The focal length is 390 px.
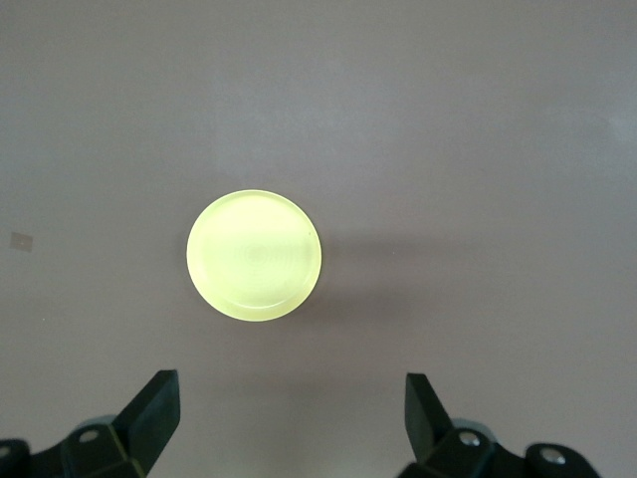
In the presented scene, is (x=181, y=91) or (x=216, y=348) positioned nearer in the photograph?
(x=181, y=91)

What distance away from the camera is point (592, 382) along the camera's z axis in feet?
1.917

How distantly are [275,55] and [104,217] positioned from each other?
0.325 meters

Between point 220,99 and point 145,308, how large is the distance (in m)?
0.315

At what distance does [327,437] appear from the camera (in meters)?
0.594

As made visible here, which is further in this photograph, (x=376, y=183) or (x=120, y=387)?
(x=120, y=387)

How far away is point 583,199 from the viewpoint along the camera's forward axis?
1.781 feet

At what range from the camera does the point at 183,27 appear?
0.498 metres

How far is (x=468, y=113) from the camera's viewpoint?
522 mm

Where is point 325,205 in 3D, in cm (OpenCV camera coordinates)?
(0.7, -4.9, 53.9)

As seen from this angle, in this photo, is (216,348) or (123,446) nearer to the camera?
(123,446)

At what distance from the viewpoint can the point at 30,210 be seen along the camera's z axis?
53.4 cm

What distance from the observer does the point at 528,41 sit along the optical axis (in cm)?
50.8

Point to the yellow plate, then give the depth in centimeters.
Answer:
(254, 256), 54.7 centimeters

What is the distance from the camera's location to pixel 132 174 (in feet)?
1.732

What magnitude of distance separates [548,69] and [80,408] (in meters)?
0.835

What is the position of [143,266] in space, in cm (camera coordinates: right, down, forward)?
(-25.4, 3.7, 54.9)

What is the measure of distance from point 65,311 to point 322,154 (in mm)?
437
